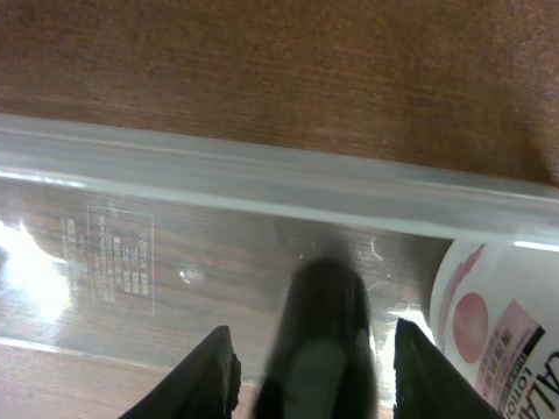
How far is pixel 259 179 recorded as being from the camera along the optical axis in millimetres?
156

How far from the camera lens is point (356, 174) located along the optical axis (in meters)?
0.150

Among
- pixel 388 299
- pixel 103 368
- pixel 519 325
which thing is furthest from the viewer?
pixel 103 368

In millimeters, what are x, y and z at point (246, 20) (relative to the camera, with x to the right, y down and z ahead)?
(-12, -71, 141)

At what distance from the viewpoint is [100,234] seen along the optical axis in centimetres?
17.3

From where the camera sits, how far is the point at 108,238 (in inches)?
6.82

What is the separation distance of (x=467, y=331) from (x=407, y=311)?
51mm

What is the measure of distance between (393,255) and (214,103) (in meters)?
0.096

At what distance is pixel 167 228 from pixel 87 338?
0.075 meters

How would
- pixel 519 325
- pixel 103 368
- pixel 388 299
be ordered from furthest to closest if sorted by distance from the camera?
1. pixel 103 368
2. pixel 388 299
3. pixel 519 325

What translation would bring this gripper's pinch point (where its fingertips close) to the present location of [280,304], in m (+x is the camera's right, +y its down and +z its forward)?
(-0.004, 0.008, 0.075)

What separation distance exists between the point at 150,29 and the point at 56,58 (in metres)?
0.042

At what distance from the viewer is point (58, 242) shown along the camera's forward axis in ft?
0.582

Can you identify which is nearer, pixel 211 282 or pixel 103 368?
pixel 211 282

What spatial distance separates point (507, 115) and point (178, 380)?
0.458 feet

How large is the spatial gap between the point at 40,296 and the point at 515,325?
7.85 inches

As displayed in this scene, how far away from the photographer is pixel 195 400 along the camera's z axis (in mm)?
66

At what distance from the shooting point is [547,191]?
13.9 cm

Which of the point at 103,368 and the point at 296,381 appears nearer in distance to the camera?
the point at 296,381

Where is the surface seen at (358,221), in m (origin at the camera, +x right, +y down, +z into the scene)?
(0.033, 0.005, 0.155)

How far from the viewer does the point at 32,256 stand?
0.182m

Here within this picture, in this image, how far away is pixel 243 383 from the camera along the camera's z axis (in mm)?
184

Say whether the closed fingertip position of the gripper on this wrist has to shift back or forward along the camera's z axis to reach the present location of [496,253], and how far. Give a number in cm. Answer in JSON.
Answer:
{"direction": "forward", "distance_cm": 2.0}

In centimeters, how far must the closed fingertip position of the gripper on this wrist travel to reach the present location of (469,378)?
5.3

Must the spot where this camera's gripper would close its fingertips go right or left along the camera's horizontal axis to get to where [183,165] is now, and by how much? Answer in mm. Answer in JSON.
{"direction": "left", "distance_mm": 44}

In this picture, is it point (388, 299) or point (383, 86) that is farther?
point (388, 299)

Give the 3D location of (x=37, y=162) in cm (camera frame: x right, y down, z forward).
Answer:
(-10.5, -2.1, 16.8)
